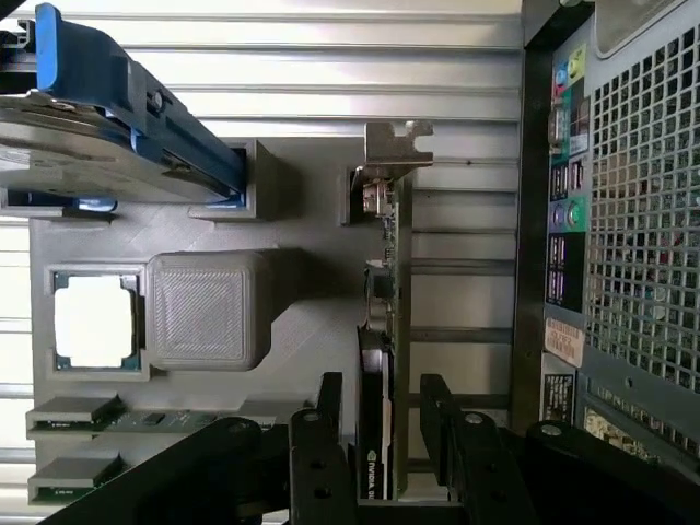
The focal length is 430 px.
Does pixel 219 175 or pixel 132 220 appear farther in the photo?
pixel 132 220

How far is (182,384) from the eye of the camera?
24.6 centimetres

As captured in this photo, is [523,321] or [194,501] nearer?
[194,501]

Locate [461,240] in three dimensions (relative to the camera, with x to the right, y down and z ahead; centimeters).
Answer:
(6.4, -1.6, 24.8)

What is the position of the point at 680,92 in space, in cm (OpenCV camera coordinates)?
(10.5, -5.5, 13.4)

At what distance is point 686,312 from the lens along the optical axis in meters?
0.13

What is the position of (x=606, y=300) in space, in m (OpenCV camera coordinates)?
(0.106, 0.013, 0.175)

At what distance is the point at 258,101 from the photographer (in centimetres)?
24.5

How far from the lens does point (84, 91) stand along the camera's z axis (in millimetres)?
84

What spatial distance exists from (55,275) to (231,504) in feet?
0.66

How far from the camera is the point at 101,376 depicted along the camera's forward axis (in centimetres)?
23.5

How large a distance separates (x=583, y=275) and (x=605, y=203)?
0.111ft

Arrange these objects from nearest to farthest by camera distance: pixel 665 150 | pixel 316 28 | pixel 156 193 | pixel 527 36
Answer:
1. pixel 665 150
2. pixel 156 193
3. pixel 527 36
4. pixel 316 28

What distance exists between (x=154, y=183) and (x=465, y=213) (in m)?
0.16

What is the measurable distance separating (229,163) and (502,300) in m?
0.17

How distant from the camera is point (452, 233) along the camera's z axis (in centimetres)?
24.8

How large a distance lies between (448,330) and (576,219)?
0.09m

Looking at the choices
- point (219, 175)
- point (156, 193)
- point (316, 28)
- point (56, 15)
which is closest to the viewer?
point (56, 15)

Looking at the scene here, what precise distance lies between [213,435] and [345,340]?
5.90 inches

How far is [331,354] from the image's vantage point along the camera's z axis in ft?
0.81

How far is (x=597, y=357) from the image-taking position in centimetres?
17.8

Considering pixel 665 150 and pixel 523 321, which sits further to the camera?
pixel 523 321

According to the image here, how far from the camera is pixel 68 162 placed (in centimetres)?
13.9
